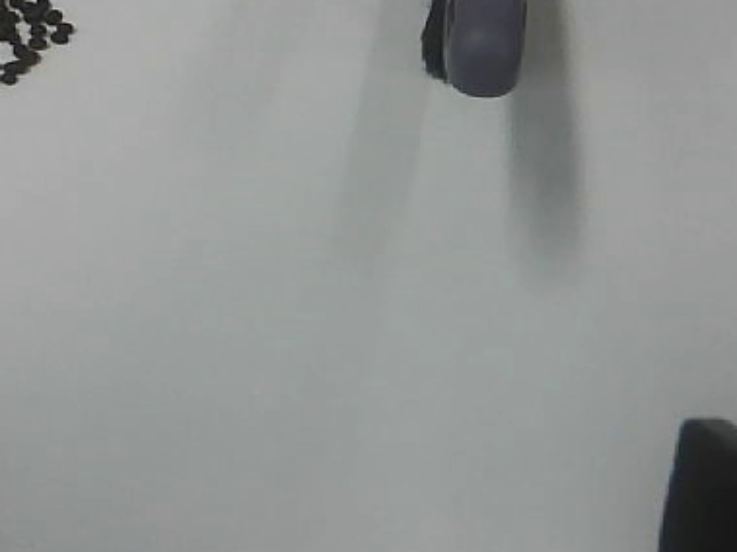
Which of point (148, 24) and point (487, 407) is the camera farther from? point (148, 24)
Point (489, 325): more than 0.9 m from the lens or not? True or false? false
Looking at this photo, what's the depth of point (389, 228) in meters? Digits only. 0.440
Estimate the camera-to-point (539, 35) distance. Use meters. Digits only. 0.521
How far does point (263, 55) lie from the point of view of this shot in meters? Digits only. 0.513
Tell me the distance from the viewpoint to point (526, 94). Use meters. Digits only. 0.492
